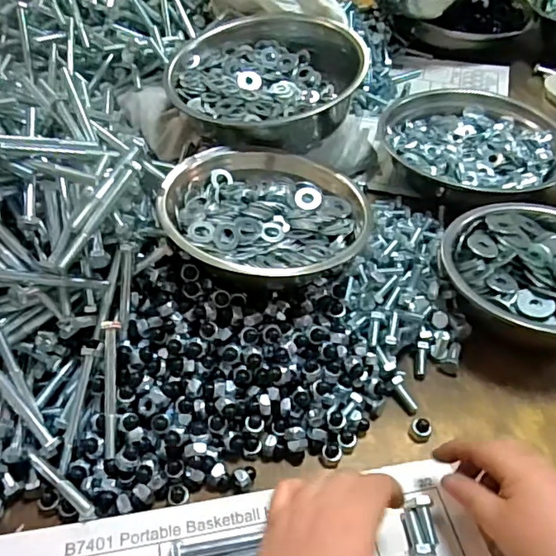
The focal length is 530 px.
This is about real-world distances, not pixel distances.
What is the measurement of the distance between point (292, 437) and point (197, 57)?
1.512 feet

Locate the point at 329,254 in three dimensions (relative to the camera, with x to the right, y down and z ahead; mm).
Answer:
(43, -19, 441)

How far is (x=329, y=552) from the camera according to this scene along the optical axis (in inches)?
11.17

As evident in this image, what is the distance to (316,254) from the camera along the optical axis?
43.8cm

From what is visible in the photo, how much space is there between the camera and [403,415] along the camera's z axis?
44.8 cm

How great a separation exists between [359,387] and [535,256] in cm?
21.4

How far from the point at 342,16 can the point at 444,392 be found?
0.45 m

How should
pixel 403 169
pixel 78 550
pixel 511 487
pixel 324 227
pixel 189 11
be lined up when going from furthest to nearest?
1. pixel 189 11
2. pixel 403 169
3. pixel 324 227
4. pixel 78 550
5. pixel 511 487

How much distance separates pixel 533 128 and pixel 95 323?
0.58 meters

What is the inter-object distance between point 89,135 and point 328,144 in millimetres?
278

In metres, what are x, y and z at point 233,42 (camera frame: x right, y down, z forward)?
(-0.056, -0.294, 0.663)

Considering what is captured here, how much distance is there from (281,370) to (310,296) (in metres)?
0.08

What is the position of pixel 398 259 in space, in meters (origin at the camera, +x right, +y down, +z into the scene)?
(0.119, -0.018, 0.524)

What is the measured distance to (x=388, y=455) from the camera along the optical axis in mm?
426

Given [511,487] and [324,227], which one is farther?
[324,227]

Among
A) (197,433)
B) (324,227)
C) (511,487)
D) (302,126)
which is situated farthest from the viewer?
(302,126)

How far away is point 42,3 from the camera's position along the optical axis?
2.225ft

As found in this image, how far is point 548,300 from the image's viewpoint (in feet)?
1.52

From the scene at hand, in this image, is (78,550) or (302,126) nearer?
(78,550)

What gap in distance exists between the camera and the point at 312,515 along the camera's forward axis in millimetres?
306

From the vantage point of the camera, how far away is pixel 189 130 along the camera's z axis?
610mm

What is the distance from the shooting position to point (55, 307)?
426mm

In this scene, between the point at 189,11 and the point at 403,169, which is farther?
the point at 189,11
